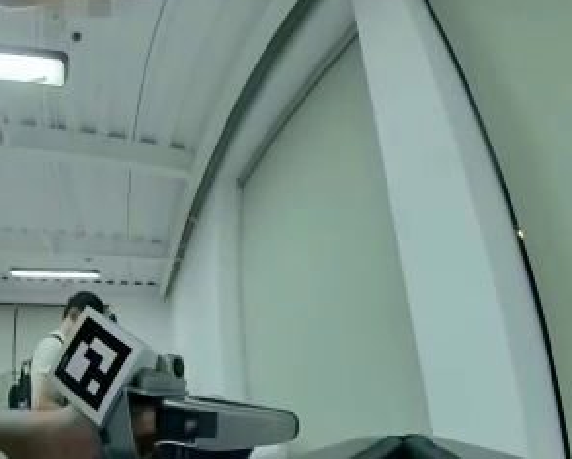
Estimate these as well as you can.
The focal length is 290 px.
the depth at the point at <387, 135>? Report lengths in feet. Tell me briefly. Somewhere near 2.5 feet.
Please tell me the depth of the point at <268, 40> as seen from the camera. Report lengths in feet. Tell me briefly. Somewhere near 5.3 feet.
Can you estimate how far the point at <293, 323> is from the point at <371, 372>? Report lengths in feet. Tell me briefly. Around 1.9 feet.
